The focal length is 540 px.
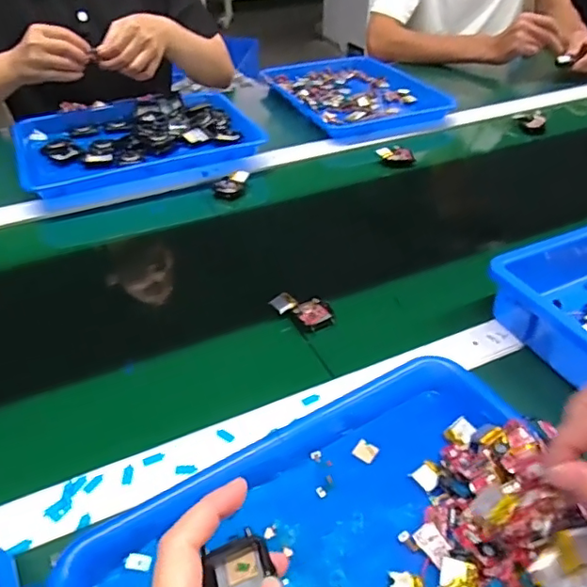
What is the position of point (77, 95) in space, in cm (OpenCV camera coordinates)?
(-36.4, -33.4, 91.1)

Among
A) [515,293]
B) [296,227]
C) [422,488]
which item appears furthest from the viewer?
[296,227]

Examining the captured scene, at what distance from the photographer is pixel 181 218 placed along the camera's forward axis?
0.701 m

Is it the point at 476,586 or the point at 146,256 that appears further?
the point at 146,256

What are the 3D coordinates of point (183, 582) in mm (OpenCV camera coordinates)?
(-45, 120, 224)

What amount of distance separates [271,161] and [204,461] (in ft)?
1.614

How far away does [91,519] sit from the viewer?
0.372 meters

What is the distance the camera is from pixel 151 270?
1.188 meters

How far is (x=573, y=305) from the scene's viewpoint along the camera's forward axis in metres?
0.530

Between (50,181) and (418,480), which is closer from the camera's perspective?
(418,480)

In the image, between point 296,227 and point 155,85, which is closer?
point 155,85

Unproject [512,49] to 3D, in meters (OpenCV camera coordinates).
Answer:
(0.407, -0.454, 1.003)

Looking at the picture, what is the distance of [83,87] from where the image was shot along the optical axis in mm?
913

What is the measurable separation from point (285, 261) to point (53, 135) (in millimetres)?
1201

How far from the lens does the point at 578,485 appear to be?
0.265 m

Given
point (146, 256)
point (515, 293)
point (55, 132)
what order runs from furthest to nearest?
point (146, 256) > point (55, 132) > point (515, 293)

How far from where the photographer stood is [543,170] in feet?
5.673

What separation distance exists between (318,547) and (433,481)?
0.310 ft

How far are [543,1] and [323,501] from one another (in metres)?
1.335

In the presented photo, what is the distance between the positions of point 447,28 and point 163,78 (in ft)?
2.114

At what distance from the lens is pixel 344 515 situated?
371mm

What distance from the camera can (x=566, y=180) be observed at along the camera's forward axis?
1.686 m

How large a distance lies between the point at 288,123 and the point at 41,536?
2.602 feet
